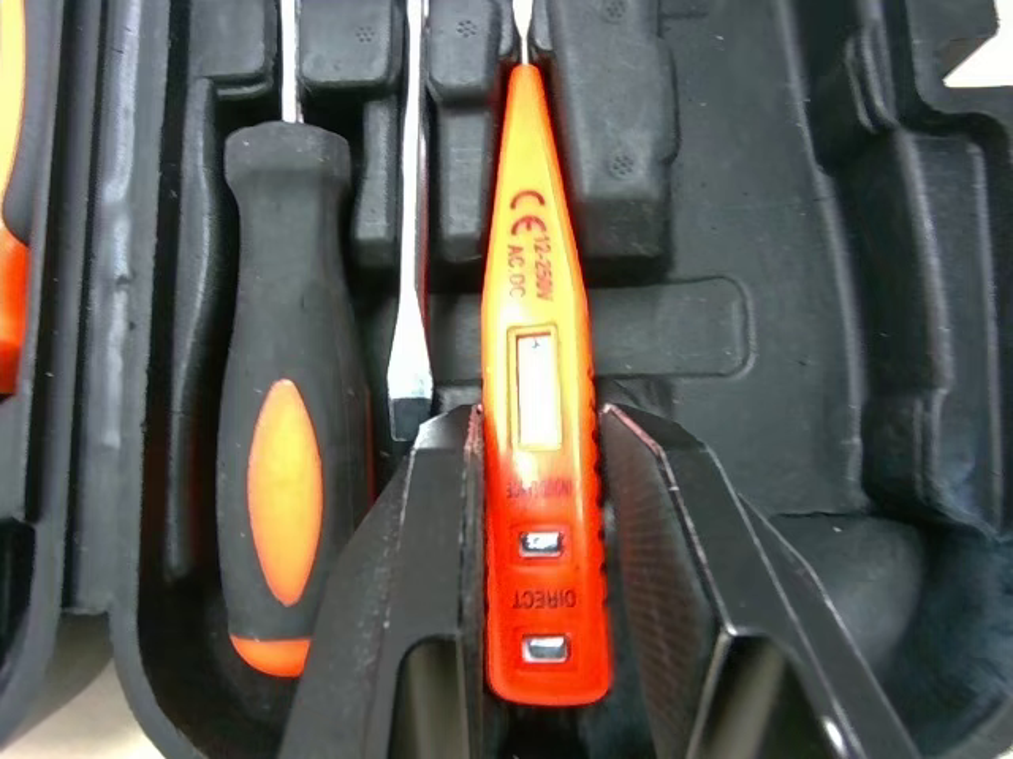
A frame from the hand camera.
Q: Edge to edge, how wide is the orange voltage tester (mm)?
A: 17 mm
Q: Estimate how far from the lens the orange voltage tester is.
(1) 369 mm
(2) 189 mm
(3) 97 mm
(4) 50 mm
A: 3
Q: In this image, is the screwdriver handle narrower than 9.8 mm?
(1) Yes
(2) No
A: 2
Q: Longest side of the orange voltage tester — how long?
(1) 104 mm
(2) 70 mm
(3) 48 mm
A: 1
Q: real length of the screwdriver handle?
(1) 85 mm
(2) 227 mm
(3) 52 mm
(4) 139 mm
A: 1
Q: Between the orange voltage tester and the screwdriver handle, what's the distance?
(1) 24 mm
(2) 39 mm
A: 2
